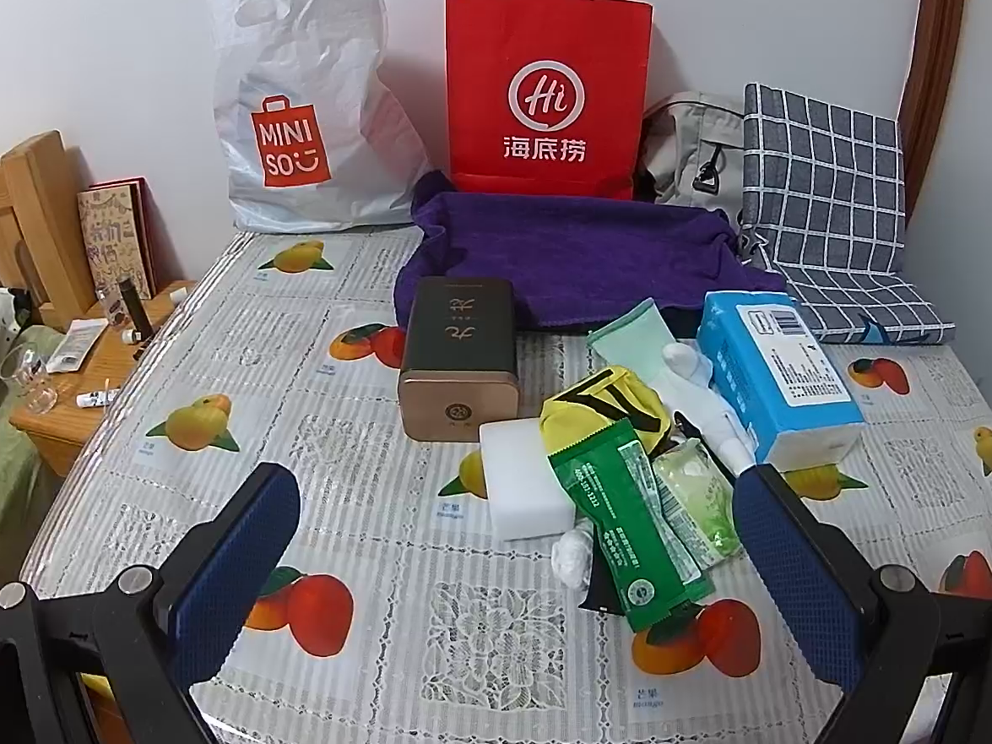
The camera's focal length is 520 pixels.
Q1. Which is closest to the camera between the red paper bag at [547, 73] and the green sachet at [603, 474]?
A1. The green sachet.

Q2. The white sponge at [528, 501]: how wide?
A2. Around 4.2 centimeters.

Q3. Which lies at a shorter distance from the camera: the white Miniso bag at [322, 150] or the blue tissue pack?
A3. The blue tissue pack.

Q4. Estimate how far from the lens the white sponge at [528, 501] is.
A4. Around 29.4 centimeters.

